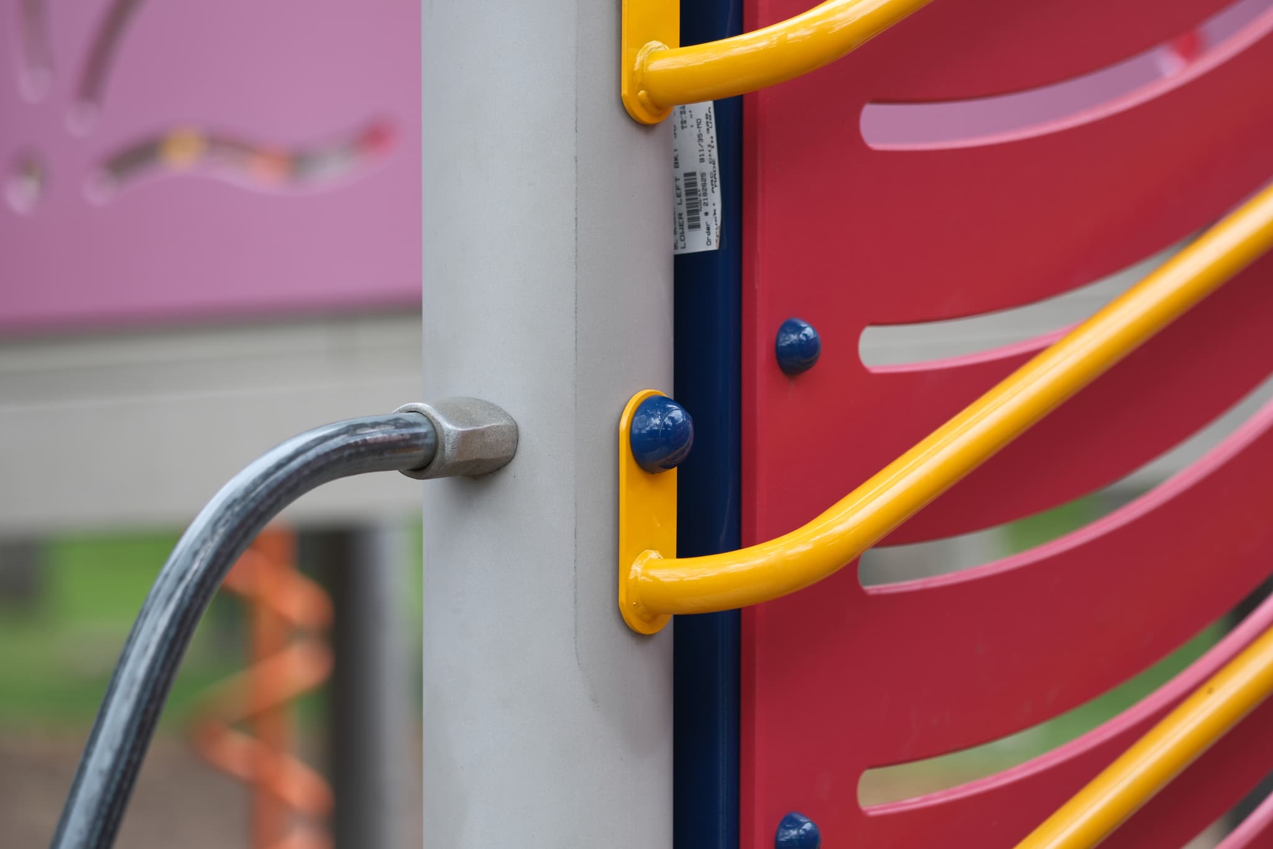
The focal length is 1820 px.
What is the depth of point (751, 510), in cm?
93.9
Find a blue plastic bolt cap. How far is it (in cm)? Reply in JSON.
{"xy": [661, 434], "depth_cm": 88.1}
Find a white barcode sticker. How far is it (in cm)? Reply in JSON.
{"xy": [695, 180], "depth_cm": 93.8}
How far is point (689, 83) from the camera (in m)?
0.860
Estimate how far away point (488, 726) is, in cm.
86.6
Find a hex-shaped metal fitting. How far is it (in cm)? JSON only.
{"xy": [466, 438], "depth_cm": 83.7}
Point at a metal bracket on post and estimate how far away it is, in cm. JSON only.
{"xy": [647, 499], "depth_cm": 89.2}
